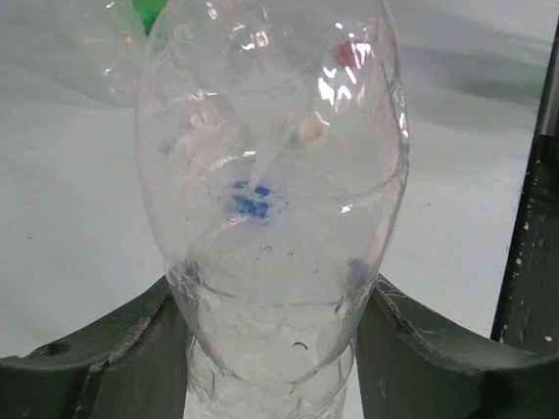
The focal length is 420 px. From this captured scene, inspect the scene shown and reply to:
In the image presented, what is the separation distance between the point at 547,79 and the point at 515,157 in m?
0.102

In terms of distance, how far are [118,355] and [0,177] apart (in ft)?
1.447

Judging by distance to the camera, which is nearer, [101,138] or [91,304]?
[91,304]

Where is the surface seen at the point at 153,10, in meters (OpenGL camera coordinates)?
(-0.138, 0.218, -0.464)

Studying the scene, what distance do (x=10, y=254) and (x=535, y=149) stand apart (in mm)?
490

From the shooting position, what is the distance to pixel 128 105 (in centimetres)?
45.2

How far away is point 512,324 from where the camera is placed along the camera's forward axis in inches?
12.26

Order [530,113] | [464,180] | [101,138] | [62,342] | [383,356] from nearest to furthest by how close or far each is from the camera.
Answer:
[62,342] < [383,356] < [464,180] < [530,113] < [101,138]

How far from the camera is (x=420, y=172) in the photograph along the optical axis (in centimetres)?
38.0

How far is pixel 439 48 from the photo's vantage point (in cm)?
44.6

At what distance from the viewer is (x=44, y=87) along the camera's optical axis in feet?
1.571

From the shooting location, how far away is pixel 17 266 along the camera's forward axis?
377 millimetres

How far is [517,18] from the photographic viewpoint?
0.455 meters

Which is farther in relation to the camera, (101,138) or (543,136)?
(101,138)

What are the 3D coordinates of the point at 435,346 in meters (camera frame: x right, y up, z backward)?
(0.029, -0.025, -0.076)

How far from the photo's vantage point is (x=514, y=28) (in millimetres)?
449

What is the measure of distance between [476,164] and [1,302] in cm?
43.6

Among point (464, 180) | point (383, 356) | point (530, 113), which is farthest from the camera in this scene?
point (530, 113)

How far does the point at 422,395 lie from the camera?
7.6 centimetres

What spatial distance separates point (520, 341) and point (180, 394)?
285 mm

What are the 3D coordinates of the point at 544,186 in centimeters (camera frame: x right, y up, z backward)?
(23.0, 2.0, -35.9)

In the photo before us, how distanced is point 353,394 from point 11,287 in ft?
0.999

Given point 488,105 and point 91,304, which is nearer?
point 91,304
